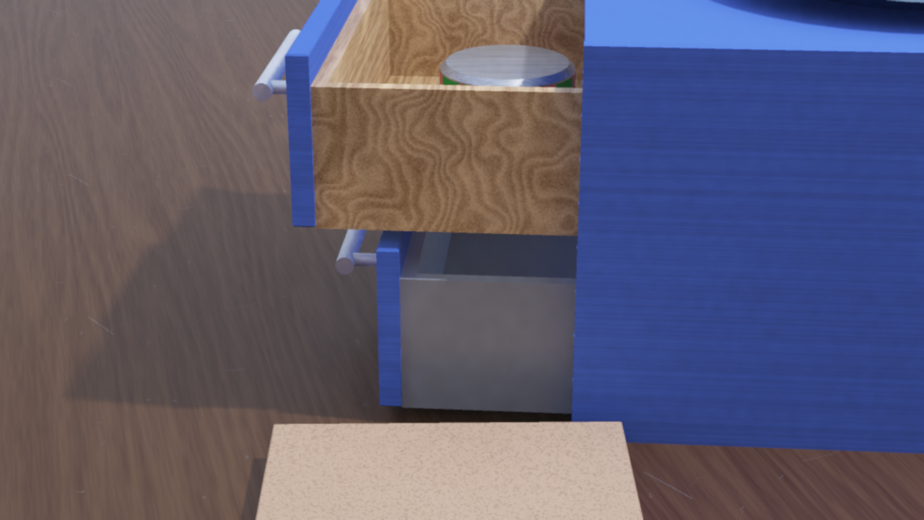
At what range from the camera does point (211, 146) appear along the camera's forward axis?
1282 mm

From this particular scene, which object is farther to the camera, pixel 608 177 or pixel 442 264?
pixel 442 264

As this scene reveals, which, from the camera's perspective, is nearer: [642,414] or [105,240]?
[642,414]

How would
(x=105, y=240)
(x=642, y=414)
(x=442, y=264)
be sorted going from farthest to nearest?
(x=105, y=240), (x=442, y=264), (x=642, y=414)

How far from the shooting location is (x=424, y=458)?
0.783 m

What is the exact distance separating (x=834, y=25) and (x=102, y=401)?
17.72 inches

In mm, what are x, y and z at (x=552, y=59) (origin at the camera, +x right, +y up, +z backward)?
(57, 125, -976)

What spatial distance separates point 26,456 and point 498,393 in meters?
0.254

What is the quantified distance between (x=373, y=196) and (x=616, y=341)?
14.8cm

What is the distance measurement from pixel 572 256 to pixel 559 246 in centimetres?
1.8

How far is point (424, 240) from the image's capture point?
878mm

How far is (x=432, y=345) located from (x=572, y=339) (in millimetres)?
76

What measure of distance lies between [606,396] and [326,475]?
160 millimetres

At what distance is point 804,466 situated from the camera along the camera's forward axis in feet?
2.684

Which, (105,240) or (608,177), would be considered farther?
(105,240)

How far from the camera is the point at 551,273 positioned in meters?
1.019

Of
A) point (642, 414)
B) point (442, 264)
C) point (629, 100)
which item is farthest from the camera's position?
point (442, 264)

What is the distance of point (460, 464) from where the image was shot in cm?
77.8

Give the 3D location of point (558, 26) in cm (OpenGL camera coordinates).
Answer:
(6.4, 15.6, -104.2)

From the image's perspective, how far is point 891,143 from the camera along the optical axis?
764 millimetres

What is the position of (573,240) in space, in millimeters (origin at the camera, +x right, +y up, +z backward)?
(77, 13, -1070)

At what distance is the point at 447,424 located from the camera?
81.5 centimetres

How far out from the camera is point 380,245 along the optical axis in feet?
2.711
